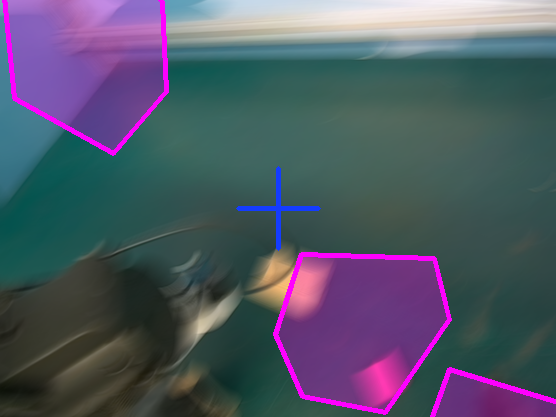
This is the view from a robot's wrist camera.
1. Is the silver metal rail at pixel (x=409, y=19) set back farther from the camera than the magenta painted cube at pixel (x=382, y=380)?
Yes
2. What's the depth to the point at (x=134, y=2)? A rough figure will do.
690 millimetres
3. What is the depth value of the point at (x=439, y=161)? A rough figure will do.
409 millimetres
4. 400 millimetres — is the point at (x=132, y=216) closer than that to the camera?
No
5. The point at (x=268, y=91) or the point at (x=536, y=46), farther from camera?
The point at (x=268, y=91)
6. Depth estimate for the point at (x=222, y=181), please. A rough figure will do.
523 millimetres
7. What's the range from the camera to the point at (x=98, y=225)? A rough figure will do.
570 millimetres
